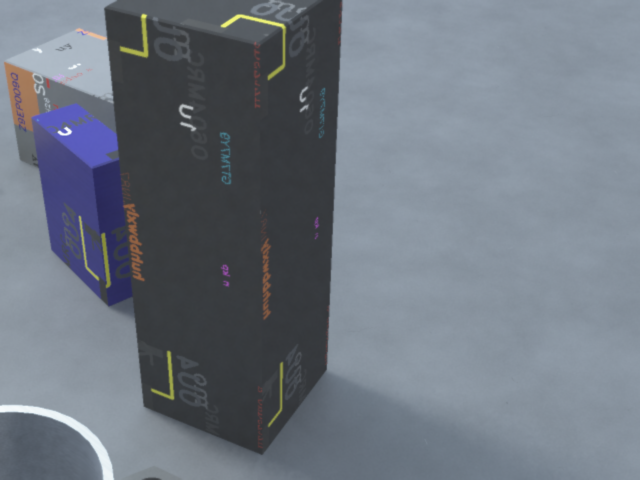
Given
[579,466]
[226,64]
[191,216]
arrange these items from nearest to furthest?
1. [226,64]
2. [191,216]
3. [579,466]

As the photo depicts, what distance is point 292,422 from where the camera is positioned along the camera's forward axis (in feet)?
1.561

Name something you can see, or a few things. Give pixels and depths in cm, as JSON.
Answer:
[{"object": "box", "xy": [84, 199], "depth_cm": 51.5}]

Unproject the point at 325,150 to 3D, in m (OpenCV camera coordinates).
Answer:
(0.002, -0.038, 0.423)

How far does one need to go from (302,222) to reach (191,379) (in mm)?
92

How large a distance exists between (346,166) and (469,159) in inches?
3.34

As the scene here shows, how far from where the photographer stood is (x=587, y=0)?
0.930 metres

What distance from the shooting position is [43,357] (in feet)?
1.668

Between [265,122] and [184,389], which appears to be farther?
[184,389]

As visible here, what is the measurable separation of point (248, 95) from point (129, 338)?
0.208 m

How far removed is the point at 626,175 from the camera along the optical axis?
672 mm

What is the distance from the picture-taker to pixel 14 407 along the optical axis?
34.7 cm

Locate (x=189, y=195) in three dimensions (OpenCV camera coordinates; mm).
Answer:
(-51, -17, 395)

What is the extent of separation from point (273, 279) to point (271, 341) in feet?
0.105

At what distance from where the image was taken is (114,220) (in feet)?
1.695

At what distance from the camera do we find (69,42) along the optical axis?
25.54 inches

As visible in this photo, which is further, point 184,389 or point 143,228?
point 184,389

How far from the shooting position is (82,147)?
19.99 inches
